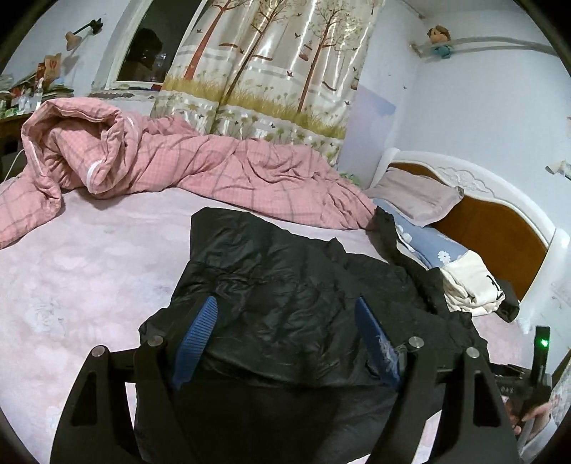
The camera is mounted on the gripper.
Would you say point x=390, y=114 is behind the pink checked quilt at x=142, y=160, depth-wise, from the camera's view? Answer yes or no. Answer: yes
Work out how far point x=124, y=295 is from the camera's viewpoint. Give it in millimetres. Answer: 219 mm
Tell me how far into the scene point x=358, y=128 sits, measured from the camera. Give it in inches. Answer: 54.2 in
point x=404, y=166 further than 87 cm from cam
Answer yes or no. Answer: yes
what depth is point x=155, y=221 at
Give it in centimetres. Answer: 40.7 cm
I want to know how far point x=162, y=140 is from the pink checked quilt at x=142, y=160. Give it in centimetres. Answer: 10.2 cm
